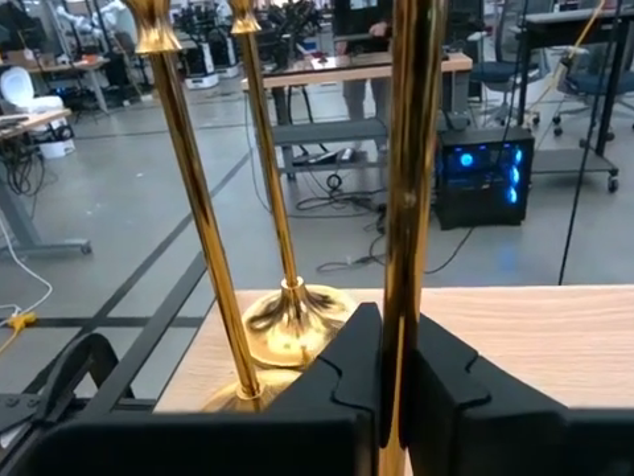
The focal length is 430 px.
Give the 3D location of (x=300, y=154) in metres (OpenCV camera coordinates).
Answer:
(-0.117, -0.617, 3.173)

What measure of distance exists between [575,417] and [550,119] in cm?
412.9

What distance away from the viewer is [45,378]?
173.6 cm

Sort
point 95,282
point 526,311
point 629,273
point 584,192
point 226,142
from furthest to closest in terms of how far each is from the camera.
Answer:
point 226,142, point 584,192, point 95,282, point 629,273, point 526,311

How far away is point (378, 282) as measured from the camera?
1.987 m

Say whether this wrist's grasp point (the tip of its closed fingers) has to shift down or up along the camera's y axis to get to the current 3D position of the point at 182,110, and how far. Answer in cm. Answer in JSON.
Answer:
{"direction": "up", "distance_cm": 5.5}

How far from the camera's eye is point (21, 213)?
8.361 ft

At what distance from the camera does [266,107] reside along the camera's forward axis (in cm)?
18.8

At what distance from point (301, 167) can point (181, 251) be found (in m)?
0.942

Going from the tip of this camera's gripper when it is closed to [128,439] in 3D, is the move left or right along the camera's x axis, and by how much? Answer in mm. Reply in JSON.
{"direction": "left", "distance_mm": 32}

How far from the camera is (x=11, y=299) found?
2.325 meters

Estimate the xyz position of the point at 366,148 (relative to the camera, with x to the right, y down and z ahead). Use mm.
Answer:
(342, -607, 2914)

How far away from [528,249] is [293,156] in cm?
175.1

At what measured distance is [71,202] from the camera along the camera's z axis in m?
3.461

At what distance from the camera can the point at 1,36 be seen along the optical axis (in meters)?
4.765

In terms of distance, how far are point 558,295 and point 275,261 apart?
2108 millimetres

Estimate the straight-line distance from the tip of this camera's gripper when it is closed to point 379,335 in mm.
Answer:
25

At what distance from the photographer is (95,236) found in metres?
2.866

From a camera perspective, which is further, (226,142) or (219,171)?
(226,142)

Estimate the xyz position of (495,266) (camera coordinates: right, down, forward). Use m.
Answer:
(0.854, 0.135, 1.991)

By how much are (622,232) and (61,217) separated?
3.626 m

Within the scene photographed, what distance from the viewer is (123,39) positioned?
19.184ft

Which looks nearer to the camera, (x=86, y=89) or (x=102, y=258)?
(x=102, y=258)

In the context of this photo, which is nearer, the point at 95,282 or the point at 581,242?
the point at 581,242

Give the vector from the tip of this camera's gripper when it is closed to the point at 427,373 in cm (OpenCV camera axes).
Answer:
(0.3, 0.2, -3.9)

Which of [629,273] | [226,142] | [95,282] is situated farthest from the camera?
[226,142]

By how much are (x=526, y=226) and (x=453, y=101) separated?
82.5 centimetres
